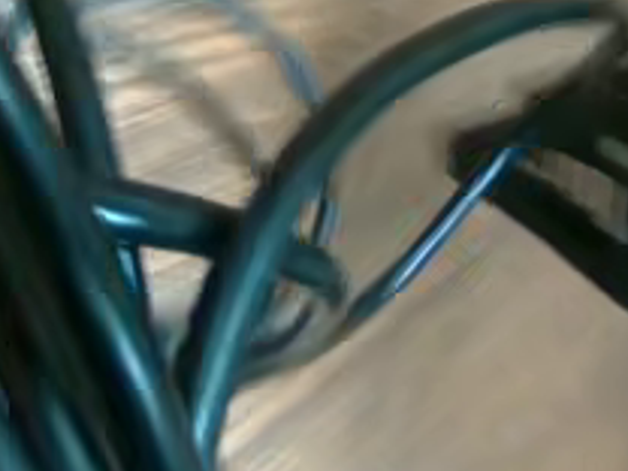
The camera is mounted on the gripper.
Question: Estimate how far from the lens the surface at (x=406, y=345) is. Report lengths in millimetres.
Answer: about 436 mm

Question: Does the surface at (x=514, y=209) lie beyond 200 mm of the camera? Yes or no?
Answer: yes

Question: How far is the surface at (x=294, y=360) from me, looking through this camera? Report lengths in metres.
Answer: about 0.399 m

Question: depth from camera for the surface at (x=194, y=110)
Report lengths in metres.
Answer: about 0.368 m

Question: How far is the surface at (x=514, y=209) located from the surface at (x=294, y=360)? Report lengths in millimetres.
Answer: about 125 mm

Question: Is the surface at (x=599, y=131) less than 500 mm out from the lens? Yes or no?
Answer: yes

